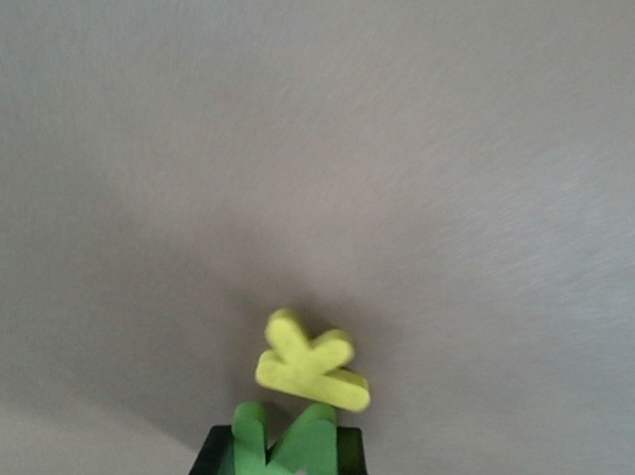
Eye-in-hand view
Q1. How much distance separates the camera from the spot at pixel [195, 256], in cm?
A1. 15.1

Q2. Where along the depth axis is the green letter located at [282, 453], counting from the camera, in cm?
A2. 15.1

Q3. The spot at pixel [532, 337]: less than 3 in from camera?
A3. Nope.

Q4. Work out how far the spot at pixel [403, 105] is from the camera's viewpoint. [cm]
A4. 14.1

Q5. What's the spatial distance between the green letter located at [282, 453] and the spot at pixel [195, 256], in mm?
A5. 63

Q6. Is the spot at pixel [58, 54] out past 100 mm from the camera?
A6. Yep.

